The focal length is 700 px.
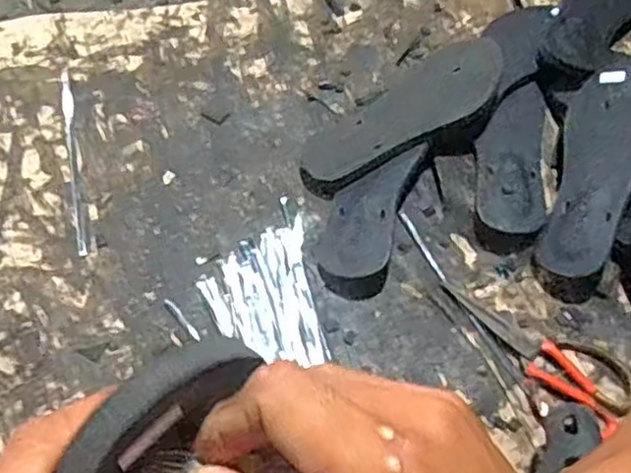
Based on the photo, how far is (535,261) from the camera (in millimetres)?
709

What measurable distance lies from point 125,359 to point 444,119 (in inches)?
16.14

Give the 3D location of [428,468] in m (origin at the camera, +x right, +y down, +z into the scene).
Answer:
(0.032, 0.066, 0.198)

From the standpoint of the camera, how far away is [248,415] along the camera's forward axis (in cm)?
21.4

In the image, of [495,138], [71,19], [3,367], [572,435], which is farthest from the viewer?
[71,19]

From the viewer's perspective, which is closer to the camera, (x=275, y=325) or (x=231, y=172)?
(x=275, y=325)

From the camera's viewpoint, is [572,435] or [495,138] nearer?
[572,435]

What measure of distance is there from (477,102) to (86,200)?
426 mm

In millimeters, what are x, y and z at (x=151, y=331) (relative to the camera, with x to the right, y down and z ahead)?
(-154, 90, 658)

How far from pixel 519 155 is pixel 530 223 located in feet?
0.254

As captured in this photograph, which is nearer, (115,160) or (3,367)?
(3,367)

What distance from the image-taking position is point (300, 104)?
783 mm

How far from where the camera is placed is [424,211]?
0.728m

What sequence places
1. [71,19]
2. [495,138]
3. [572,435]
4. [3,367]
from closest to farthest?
[572,435], [3,367], [495,138], [71,19]

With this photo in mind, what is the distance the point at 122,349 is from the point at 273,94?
0.326 m

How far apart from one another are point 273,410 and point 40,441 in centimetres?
6.8

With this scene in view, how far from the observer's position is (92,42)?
0.803 m

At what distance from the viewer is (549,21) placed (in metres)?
0.799

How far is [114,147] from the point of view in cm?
75.0

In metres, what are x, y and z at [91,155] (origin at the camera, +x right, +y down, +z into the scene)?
(-0.239, -0.086, 0.746)

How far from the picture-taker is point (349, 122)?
771 millimetres

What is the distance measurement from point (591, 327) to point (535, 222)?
117 millimetres

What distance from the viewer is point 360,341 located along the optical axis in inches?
26.45
